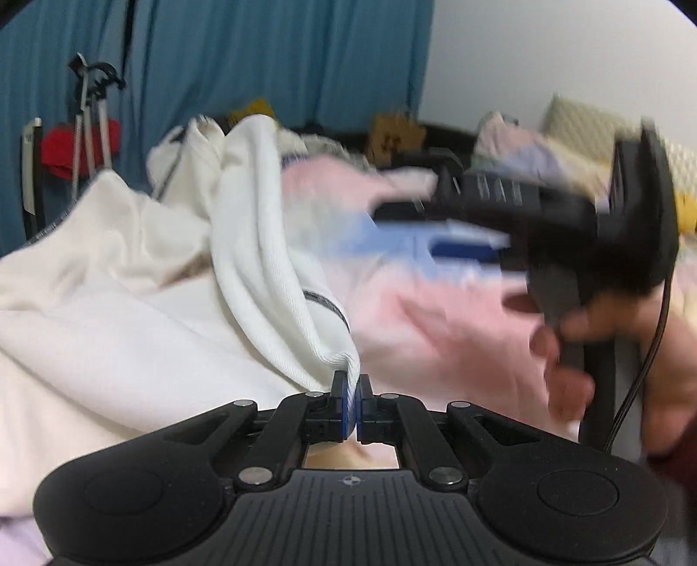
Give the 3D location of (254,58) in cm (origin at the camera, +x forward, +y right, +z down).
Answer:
(123.0, -49.3, -124.4)

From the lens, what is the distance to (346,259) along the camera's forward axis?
420 millimetres

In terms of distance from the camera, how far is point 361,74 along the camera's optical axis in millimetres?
1581

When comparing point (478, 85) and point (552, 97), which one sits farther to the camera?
point (478, 85)

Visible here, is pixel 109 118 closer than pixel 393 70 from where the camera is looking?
Yes

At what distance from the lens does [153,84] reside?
102.2cm

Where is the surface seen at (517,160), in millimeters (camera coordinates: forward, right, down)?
(1013, 625, -542)

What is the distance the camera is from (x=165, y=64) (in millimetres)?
995

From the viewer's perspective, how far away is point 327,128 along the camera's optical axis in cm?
168.0

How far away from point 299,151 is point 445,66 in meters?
1.33

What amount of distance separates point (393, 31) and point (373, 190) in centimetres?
172.9

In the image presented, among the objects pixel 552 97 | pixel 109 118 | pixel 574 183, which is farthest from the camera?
pixel 552 97

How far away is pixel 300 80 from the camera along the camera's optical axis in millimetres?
1434

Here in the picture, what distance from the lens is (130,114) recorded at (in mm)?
1041

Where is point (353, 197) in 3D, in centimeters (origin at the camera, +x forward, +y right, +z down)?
(58.4, 0.3, -20.1)

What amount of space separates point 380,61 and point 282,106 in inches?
28.48

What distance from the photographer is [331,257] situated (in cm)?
42.1

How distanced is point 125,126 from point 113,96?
179 mm

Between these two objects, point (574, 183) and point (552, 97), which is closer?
point (574, 183)

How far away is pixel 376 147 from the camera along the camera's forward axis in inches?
66.17

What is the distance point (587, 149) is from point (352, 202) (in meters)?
1.30

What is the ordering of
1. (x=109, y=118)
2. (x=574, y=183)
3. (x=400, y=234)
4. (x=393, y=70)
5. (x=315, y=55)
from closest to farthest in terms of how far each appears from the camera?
(x=400, y=234), (x=574, y=183), (x=109, y=118), (x=315, y=55), (x=393, y=70)

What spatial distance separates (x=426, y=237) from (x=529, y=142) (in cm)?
87.8
